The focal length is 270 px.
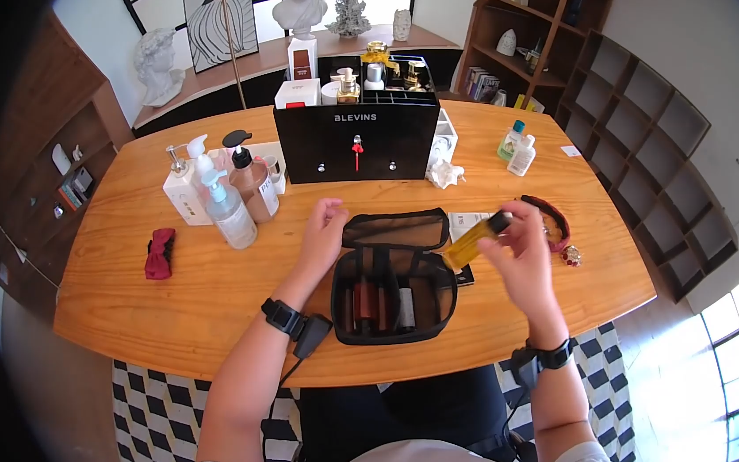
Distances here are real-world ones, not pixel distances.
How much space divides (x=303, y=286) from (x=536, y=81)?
212.3 cm

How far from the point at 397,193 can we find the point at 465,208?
0.15 metres

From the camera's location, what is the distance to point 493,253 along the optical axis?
28.4 cm

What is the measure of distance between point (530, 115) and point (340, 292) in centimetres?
94.0

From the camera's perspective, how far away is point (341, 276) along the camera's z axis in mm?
431

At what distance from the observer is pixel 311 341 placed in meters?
0.36

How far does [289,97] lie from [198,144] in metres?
0.18

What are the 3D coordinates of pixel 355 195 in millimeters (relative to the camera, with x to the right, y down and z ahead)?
(-29, -74, 568)

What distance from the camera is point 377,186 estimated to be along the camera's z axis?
588 millimetres

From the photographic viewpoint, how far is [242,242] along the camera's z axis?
48.6 centimetres

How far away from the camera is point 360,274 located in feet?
1.39

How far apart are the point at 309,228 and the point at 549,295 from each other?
0.34 m

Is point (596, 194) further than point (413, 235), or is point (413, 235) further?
point (596, 194)

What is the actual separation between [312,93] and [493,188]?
0.45m

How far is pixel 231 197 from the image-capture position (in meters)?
0.42

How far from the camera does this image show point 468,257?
0.34 metres

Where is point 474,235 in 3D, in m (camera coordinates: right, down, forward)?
(0.129, 0.005, 0.319)

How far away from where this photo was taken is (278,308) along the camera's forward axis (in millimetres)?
345

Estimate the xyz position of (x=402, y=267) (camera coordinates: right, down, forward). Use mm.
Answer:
(51, 57, 420)
